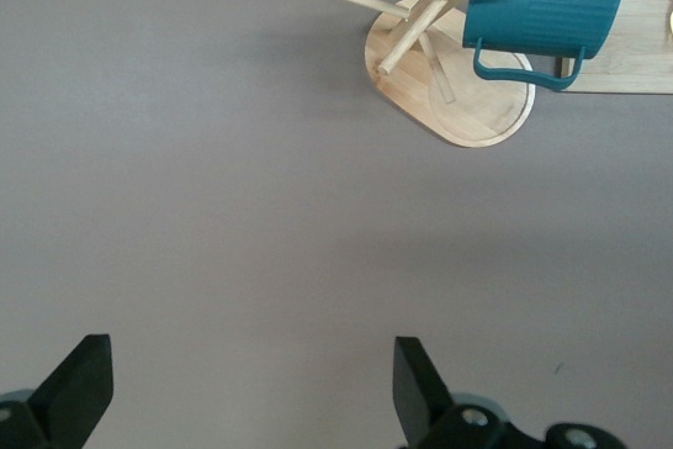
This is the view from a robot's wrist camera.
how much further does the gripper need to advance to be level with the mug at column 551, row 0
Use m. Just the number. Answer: 0.180
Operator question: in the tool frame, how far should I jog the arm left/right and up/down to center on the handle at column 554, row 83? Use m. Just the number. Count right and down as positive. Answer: +0.226, -0.123
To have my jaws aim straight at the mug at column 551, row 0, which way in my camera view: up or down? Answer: up
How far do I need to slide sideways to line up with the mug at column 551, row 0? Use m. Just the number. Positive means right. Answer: +0.196
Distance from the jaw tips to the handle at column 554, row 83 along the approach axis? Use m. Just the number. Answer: 0.226
